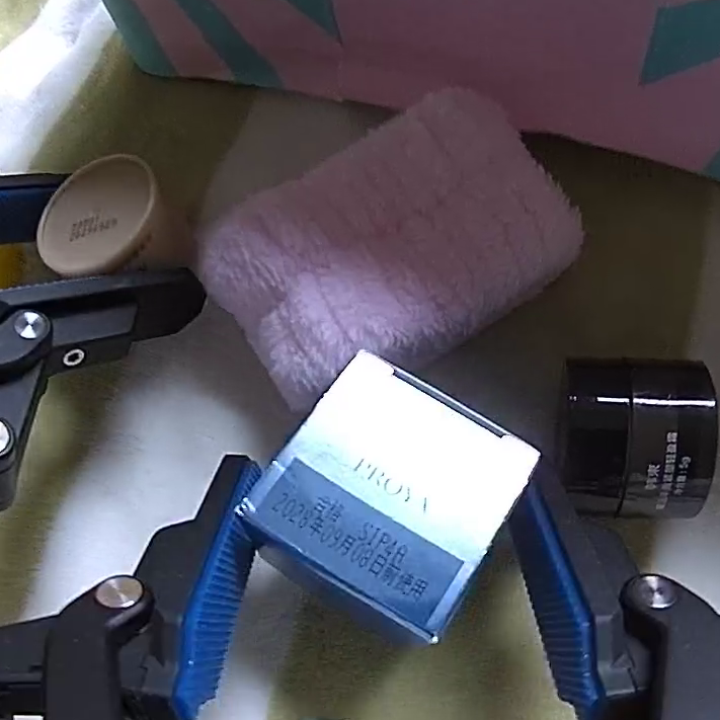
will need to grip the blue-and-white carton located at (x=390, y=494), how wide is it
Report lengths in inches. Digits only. 1.5
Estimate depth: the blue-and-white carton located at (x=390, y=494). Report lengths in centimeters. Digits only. 9.9
